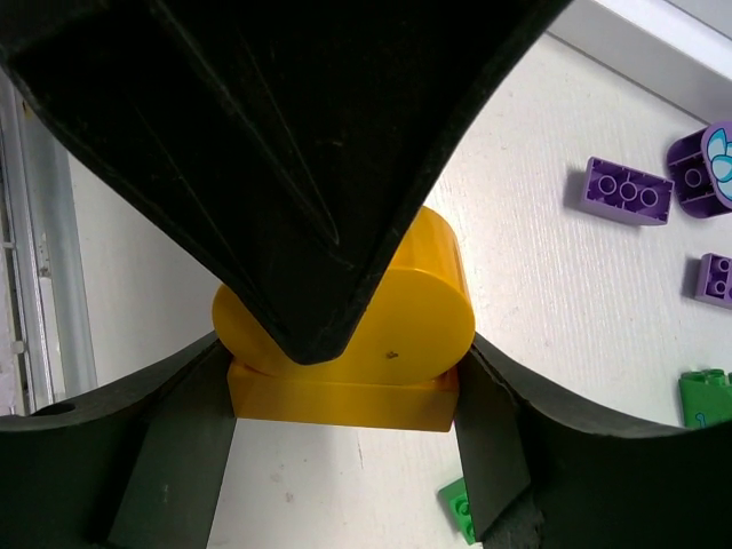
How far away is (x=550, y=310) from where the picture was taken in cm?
31.6

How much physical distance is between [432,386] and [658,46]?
1.026 ft

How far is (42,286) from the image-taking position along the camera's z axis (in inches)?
11.42

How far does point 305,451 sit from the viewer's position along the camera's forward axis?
0.29m

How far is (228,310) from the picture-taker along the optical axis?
4.21 inches

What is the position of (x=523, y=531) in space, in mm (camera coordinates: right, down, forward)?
(28, 45, 80)

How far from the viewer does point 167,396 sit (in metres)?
0.09

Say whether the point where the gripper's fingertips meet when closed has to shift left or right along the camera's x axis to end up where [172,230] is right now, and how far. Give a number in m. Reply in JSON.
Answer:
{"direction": "left", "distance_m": 0.027}

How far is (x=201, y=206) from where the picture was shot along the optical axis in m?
0.08

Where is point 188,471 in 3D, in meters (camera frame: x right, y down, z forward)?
(-0.040, 0.043, 0.100)

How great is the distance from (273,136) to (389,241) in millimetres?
27

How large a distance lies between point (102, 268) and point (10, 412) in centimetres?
10.0

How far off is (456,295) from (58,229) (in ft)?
0.98

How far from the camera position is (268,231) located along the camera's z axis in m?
0.08

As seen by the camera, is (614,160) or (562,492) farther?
(614,160)

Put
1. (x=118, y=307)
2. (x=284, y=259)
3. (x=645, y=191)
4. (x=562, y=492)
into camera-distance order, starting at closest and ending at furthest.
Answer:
(x=562, y=492) < (x=284, y=259) < (x=118, y=307) < (x=645, y=191)

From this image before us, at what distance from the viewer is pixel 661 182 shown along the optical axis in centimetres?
31.1

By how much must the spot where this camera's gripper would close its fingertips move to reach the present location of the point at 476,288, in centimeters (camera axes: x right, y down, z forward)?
(8.3, -1.1, 16.2)

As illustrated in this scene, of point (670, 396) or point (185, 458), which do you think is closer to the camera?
point (185, 458)

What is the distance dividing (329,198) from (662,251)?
1.118 ft

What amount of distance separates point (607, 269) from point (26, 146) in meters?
0.41

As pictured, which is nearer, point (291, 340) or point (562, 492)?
point (562, 492)

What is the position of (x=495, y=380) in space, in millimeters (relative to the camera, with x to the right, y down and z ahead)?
(28, 21, 96)

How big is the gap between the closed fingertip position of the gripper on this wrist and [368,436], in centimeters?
17.0

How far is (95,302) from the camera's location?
28.2cm

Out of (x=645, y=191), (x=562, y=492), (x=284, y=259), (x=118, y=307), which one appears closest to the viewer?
(x=562, y=492)

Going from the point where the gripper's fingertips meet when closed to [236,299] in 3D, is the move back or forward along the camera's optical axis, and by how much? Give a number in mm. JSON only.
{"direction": "back", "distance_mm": 46}
